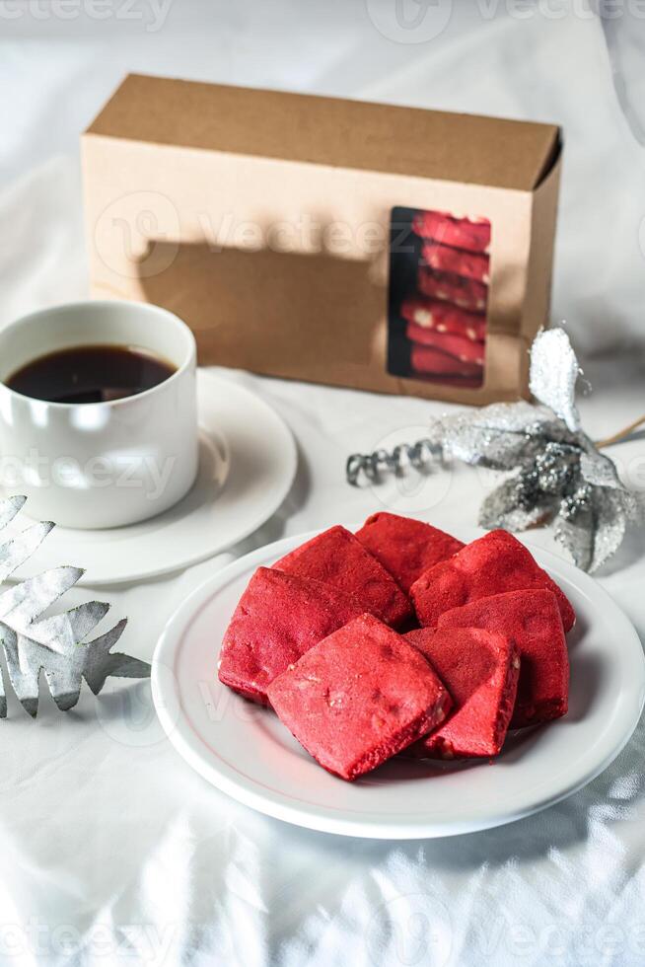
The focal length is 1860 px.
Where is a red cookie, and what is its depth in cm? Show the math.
Position in the image: (359, 698)
Endpoints: (280, 717), (436, 678)
Size in pixels = sqrt((436 - 280)^2 + (717 - 678)^2) = 161 px
True size: about 5.6 cm
Depth = focal length * true size / size in pixels = 1860 * 5.6 / 161 = 64.7 cm
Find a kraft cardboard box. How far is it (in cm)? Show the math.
Position in the image: (326, 233)
Endpoints: (86, 178), (547, 284)
Size in pixels = sqrt((547 - 86)^2 + (284 - 178)^2) = 473 px
True size: about 21.6 cm
Depth = focal length * true size / size in pixels = 1860 * 21.6 / 473 = 84.9 cm
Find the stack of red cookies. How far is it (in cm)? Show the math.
Position in the image: (402, 643)
Endpoints: (222, 646), (565, 640)
Size in pixels = sqrt((565 - 222)^2 + (646 - 640)^2) = 343 px
True size: about 12.3 cm
Depth = focal length * true size / size in pixels = 1860 * 12.3 / 343 = 66.7 cm
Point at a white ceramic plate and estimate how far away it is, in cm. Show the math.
Position in the image: (210, 503)
Endpoints: (86, 582), (285, 426)
Size in pixels = sqrt((285 - 86)^2 + (582 - 426)^2) = 253 px
True size: about 10.8 cm
Depth = focal length * true size / size in pixels = 1860 * 10.8 / 253 = 79.4 cm
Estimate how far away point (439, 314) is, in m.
0.850
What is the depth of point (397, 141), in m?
0.838
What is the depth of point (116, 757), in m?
0.696
